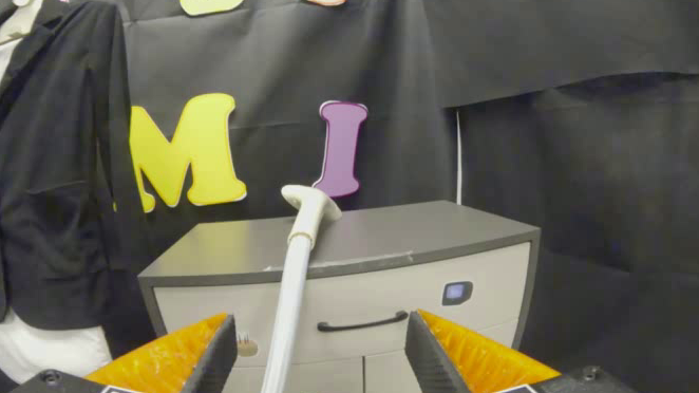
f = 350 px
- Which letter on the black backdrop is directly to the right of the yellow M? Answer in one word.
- I
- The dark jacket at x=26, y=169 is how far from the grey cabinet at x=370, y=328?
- Roughly 525 mm
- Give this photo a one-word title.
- Letters
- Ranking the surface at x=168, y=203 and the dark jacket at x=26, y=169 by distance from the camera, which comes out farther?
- The surface at x=168, y=203
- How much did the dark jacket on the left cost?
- I can't tell the jacket's price from the photo.
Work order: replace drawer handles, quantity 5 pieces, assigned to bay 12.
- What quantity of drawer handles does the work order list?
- 5 pieces
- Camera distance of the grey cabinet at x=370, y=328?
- Roughly 415 mm
